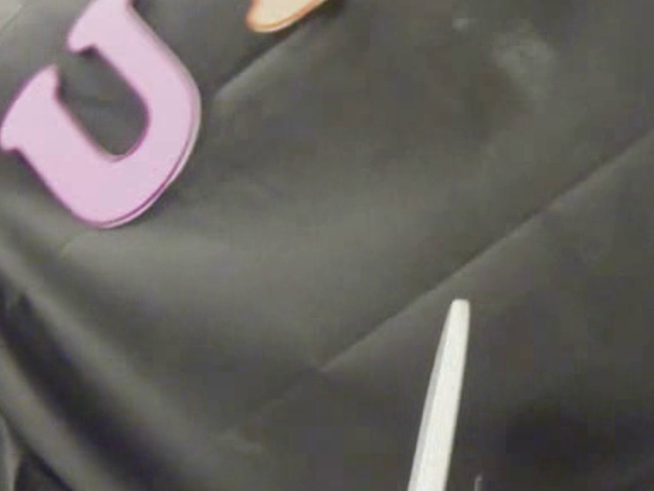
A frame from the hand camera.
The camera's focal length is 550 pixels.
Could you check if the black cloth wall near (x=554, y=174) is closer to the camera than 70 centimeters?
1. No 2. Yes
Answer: 2
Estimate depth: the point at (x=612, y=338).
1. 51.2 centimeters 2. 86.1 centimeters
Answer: 1
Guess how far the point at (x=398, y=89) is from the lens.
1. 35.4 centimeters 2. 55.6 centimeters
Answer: 2
